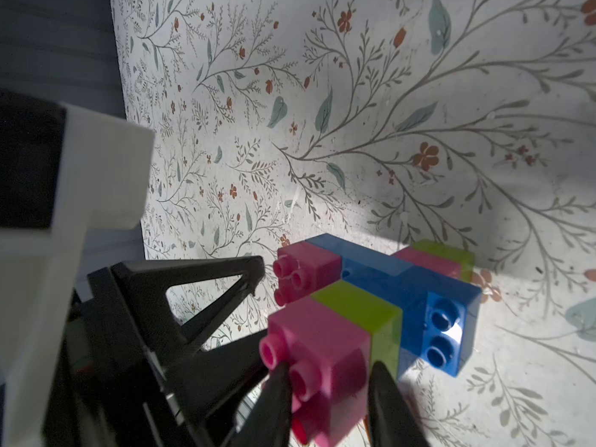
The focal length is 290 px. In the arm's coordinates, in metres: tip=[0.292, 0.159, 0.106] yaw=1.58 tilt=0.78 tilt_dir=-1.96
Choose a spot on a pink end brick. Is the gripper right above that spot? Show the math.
Pink end brick: at (305, 265)
Going straight down, the gripper lands at: (336, 376)
Error right in the image ~ -0.048 m
Error up in the image ~ 0.016 m
Image right, in the arm's axes = (cos(yaw), sin(yaw)) = (cos(1.58), sin(1.58)) = (-0.009, 1.000)
Image up, in the arm's axes = (-sin(yaw), cos(yaw)) = (-1.000, -0.009)
Move = error right * image right + error up * image up = -0.048 * (-0.009, 1.000) + 0.016 * (-1.000, -0.009) = (-0.016, -0.048) m
Goal = tip + move = (0.292, 0.159) + (-0.016, -0.048) = (0.276, 0.111) m
Distance to move = sqrt((-0.016)**2 + (-0.048)**2) = 0.051 m
Lined up (within 0.02 m)? 0.051 >= 0.02, so no
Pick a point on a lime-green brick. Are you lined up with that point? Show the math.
Lime-green brick: at (376, 315)
Going straight down, the gripper lands at: (336, 376)
Error right in the image ~ 0.003 m
Error up in the image ~ 0.015 m
Image right, in the arm's axes = (cos(yaw), sin(yaw)) = (cos(1.58), sin(1.58)) = (-0.009, 1.000)
Image up, in the arm's axes = (-sin(yaw), cos(yaw)) = (-1.000, -0.009)
Move = error right * image right + error up * image up = 0.003 * (-0.009, 1.000) + 0.015 * (-1.000, -0.009) = (-0.015, 0.003) m
Goal = tip + move = (0.292, 0.159) + (-0.015, 0.003) = (0.277, 0.162) m
Distance to move = sqrt((-0.015)**2 + 0.003**2) = 0.015 m
Lined up (within 0.02 m)? 0.015 < 0.02, so yes
